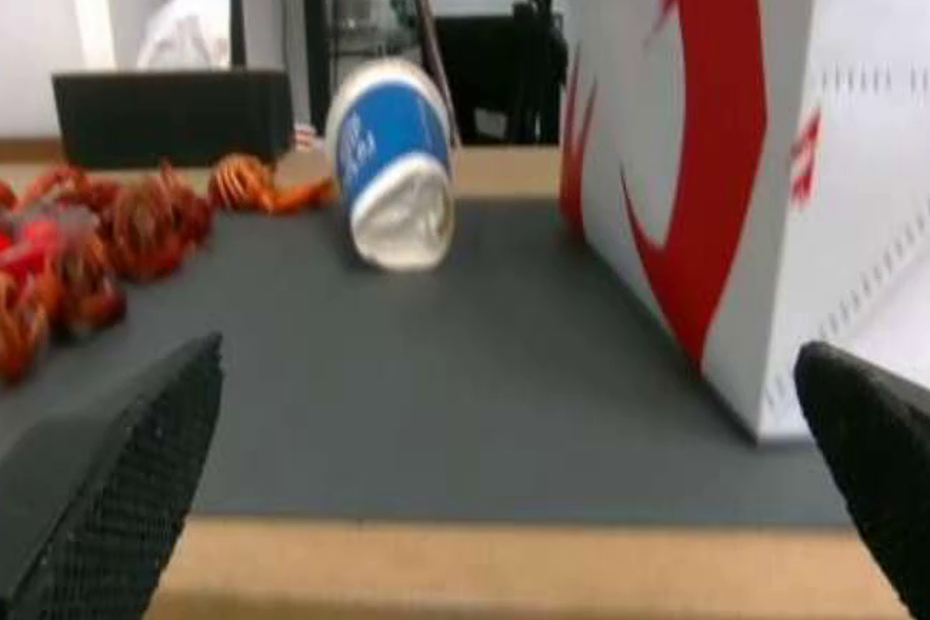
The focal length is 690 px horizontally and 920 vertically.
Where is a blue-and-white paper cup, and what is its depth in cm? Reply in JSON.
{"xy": [386, 122], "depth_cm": 45.3}
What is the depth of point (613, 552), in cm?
20.3
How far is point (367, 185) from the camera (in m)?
0.424
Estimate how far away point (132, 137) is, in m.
0.746
